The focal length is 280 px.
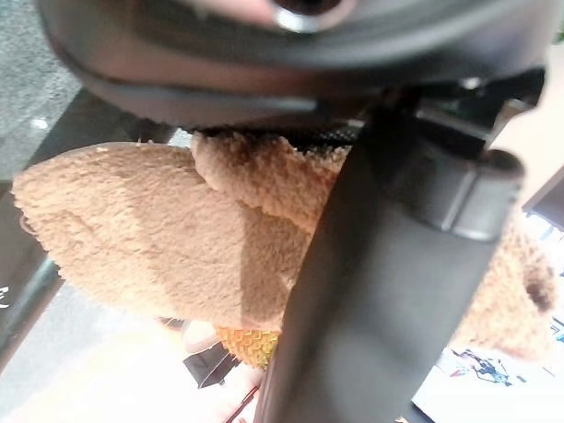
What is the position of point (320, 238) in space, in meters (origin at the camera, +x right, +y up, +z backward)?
(0.009, -0.007, -0.069)

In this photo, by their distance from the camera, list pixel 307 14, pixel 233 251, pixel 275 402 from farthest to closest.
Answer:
pixel 233 251 > pixel 275 402 > pixel 307 14

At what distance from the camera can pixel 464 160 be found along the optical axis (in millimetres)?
50

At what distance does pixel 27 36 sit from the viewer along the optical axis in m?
0.153

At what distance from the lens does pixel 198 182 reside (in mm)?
95

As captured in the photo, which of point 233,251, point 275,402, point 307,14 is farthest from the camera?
point 233,251

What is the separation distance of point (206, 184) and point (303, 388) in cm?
6.7

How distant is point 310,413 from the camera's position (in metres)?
0.068

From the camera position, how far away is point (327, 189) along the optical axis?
0.076 meters

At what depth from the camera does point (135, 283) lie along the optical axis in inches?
4.18

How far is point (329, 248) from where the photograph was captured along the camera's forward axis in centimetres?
6.4

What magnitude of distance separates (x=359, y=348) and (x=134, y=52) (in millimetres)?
72

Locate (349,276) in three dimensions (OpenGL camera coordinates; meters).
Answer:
(0.015, -0.014, -0.059)

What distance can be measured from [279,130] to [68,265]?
0.097m

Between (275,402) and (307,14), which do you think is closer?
(307,14)

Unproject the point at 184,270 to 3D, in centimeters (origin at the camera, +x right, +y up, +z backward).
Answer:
(-3.6, -2.2, -10.4)

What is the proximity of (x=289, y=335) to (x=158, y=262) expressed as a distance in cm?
6.0

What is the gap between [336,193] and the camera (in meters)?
0.066

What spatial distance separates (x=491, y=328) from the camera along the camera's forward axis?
81mm

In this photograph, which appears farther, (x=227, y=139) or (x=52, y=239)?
(x=52, y=239)

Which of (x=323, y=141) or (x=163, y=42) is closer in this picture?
(x=163, y=42)

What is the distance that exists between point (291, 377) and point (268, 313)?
3.0 cm

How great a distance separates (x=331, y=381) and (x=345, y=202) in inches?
1.66
